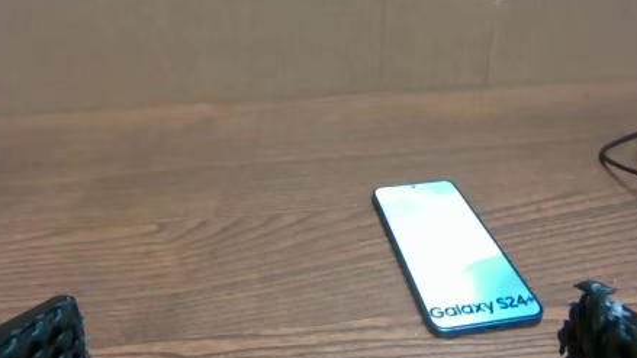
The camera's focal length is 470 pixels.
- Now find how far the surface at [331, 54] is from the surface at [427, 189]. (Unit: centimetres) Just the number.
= 26.0
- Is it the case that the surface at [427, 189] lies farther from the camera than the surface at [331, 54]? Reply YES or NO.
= NO
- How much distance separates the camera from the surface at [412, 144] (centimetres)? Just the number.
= 51.1
